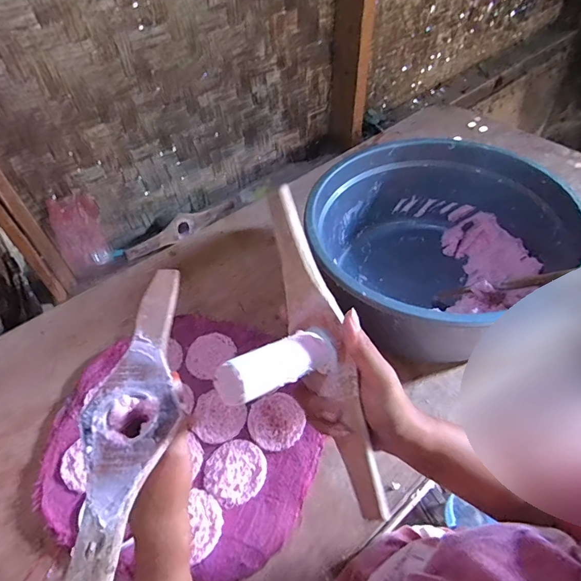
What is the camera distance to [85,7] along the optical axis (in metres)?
0.683

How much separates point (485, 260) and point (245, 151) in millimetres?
669

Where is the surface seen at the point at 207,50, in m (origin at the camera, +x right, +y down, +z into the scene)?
(-0.176, -0.506, 0.857)

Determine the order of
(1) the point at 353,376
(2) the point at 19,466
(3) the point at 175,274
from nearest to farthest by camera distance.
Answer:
(1) the point at 353,376 → (3) the point at 175,274 → (2) the point at 19,466

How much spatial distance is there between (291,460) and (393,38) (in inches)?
45.19

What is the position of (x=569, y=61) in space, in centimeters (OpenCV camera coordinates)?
(115.8, -95.0, 164.3)

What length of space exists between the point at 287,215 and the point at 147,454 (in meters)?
0.216

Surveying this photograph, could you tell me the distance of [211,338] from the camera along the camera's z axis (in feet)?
2.264

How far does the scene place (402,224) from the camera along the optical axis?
83.5 cm

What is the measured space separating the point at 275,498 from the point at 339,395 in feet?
0.860

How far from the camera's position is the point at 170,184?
99.5 centimetres

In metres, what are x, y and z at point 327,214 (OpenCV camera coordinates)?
(0.065, -0.135, 0.723)

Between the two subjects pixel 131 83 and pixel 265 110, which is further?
pixel 265 110

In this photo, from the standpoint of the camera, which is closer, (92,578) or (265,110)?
(92,578)

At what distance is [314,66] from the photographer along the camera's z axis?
1.048 m

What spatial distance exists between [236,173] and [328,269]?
637 millimetres

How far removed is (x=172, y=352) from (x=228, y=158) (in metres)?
0.586

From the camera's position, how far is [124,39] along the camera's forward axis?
749 mm

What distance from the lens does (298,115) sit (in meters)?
1.116

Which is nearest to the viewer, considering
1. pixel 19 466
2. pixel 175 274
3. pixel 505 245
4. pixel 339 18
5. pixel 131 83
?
pixel 175 274

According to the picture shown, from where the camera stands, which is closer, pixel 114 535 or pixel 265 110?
pixel 114 535

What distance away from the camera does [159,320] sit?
13.64 inches

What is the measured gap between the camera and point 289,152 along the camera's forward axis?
1.172 m
